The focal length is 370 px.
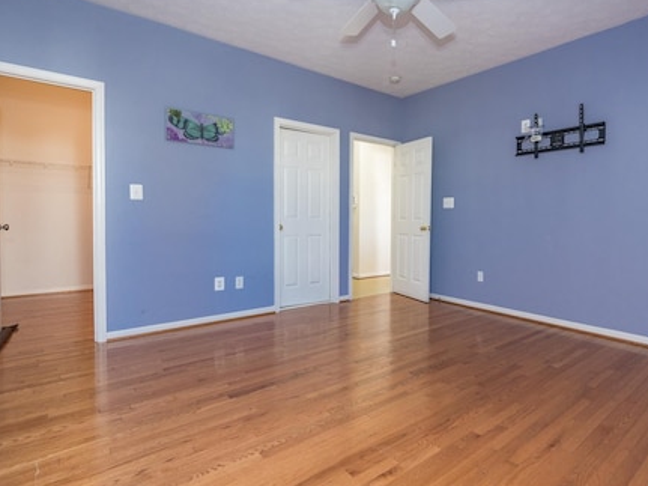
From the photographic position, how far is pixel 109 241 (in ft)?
11.4

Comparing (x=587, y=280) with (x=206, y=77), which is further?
(x=206, y=77)

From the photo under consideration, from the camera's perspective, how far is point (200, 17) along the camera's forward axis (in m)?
3.32

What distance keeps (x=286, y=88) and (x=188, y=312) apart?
100 inches

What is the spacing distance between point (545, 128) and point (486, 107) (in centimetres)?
78

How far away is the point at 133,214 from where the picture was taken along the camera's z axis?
353cm

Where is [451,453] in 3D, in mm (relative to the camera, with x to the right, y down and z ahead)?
(598, 967, 1676)

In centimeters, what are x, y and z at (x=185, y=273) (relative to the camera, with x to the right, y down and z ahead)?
(-126, 28, 379)

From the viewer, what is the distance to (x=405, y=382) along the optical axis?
94.9 inches

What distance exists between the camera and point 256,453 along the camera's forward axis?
181 centimetres

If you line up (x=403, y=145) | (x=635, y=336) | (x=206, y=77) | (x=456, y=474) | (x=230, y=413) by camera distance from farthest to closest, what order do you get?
(x=403, y=145)
(x=206, y=77)
(x=635, y=336)
(x=230, y=413)
(x=456, y=474)

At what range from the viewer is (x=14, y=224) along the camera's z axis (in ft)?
18.3

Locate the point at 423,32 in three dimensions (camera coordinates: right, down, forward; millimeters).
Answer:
(899, -1885, 3164)

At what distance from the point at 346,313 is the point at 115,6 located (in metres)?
3.47

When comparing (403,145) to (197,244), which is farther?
(403,145)

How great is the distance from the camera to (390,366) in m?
2.69

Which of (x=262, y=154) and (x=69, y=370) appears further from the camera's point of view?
(x=262, y=154)

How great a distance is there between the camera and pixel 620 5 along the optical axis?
2.55 metres

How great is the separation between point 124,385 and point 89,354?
80cm

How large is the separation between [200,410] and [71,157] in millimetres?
5006

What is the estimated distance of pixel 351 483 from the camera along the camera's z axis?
61.0 inches

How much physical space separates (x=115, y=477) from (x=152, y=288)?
6.95 ft

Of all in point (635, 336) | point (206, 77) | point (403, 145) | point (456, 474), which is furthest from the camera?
point (403, 145)
